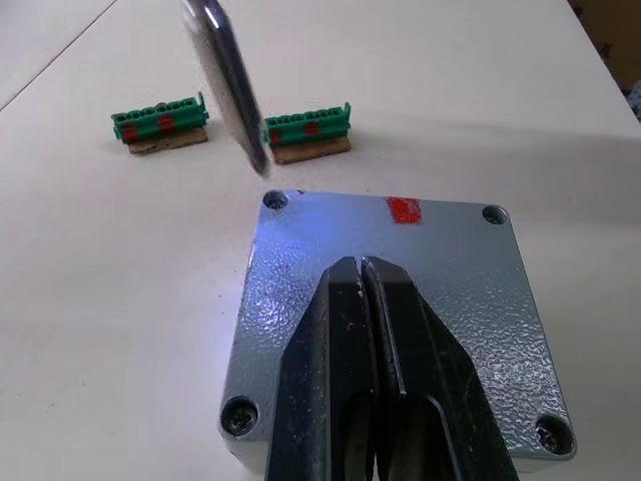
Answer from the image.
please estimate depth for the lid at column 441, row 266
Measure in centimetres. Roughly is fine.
11
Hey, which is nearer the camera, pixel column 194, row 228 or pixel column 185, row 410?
pixel column 185, row 410
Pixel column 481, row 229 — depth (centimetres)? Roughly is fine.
12
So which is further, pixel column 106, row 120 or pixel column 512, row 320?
pixel column 106, row 120
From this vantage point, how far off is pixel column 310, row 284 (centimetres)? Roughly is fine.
11
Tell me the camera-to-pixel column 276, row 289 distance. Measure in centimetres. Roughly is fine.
11
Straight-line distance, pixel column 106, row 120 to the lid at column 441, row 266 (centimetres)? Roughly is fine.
21
